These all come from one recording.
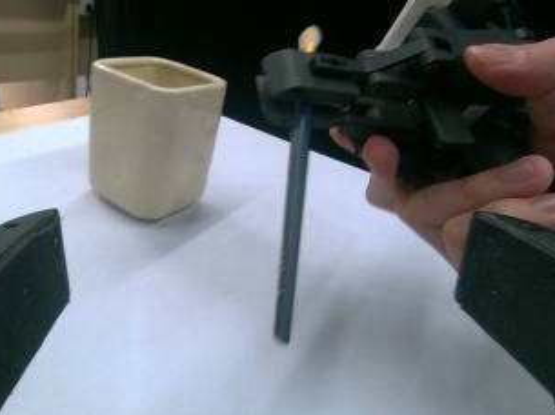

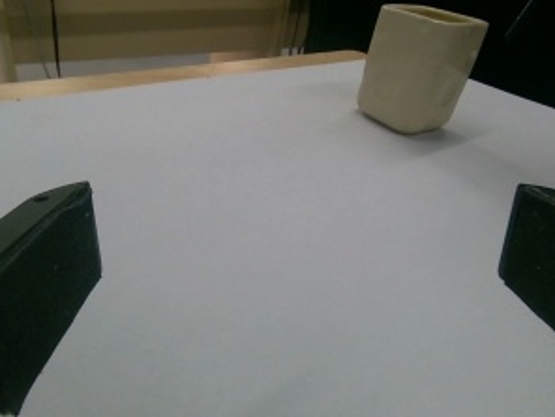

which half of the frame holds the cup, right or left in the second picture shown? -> right
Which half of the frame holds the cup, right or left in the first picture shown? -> left
